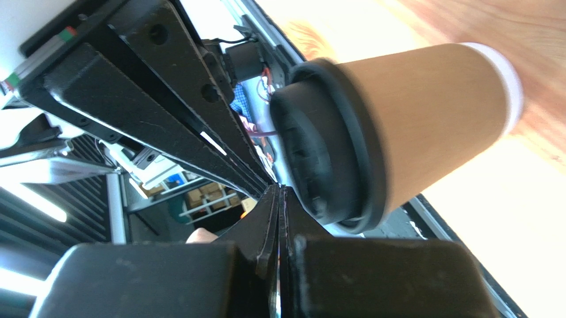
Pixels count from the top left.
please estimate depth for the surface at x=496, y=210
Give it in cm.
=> 17.8 centimeters
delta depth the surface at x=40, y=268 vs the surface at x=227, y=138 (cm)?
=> 274.1 centimeters
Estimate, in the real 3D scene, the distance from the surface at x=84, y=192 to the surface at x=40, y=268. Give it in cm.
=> 169.9 centimeters
